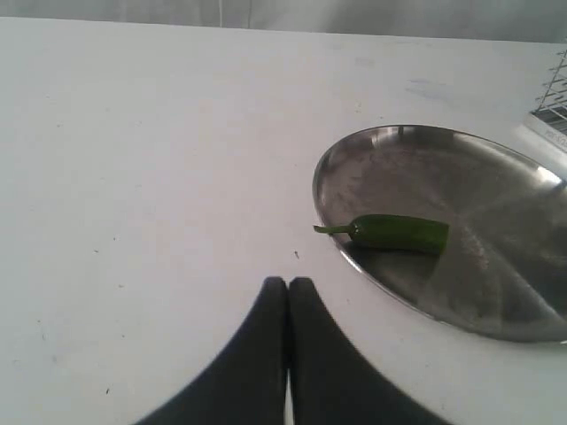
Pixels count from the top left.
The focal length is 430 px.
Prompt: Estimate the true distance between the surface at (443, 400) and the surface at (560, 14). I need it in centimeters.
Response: roughly 87.7 centimeters

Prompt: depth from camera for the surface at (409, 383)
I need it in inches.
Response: Its depth is about 9.8 inches.

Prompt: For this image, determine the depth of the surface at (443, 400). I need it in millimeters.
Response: 242 millimeters or so.

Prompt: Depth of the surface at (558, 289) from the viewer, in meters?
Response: 0.321 meters from the camera.

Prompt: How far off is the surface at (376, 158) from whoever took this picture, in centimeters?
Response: Looks like 43.6 centimeters.

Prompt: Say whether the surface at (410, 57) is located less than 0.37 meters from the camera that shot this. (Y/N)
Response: N.

